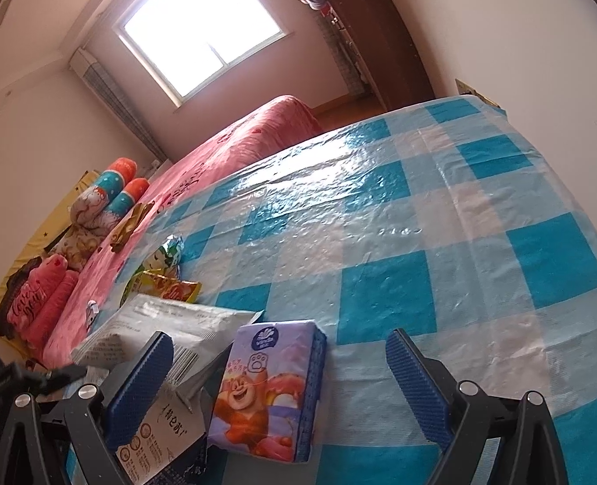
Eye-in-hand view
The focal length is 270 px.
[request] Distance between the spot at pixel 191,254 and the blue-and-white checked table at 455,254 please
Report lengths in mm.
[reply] It's about 279 mm.
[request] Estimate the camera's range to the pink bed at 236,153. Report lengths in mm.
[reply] Close to 950 mm.
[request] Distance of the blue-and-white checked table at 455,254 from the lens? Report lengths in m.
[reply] About 0.144 m.
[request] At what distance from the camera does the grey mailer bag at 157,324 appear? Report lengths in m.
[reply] That's 0.163 m.
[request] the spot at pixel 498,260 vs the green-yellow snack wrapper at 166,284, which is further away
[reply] The green-yellow snack wrapper at 166,284 sits farther back.
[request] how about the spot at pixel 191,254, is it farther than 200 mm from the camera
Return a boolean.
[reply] True
